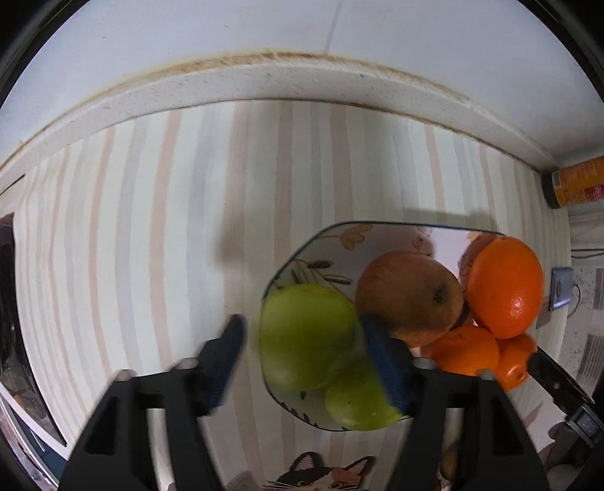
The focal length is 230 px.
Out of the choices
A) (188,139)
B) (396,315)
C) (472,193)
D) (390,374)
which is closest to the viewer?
(390,374)

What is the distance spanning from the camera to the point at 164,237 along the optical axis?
0.153 metres

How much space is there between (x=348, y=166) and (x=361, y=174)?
1.2cm

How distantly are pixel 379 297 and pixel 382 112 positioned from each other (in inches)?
6.57

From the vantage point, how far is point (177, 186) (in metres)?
0.154

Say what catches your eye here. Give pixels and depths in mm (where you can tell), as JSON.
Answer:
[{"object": "large orange", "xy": [504, 286]}, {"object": "brownish apple", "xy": [409, 297], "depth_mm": 109}, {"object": "patterned glass plate", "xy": [321, 241]}, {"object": "green apple", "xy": [308, 335], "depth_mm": 110}, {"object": "sauce bottle", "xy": [577, 181]}]

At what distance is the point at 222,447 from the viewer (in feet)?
0.504

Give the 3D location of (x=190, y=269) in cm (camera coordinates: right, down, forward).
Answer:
(-8.3, 0.9, 15.5)

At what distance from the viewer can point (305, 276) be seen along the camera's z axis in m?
0.146

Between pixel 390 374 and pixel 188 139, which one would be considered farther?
pixel 188 139

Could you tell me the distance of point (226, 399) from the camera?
0.156 metres

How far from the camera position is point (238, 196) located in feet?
0.525

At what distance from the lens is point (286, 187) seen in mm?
164

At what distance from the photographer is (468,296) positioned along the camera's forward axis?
15.4cm

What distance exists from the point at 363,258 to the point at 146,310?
0.172 m

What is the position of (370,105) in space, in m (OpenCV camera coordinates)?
(0.060, -0.136, 0.169)

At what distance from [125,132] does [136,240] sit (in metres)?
0.111

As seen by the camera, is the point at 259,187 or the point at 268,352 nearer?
the point at 268,352
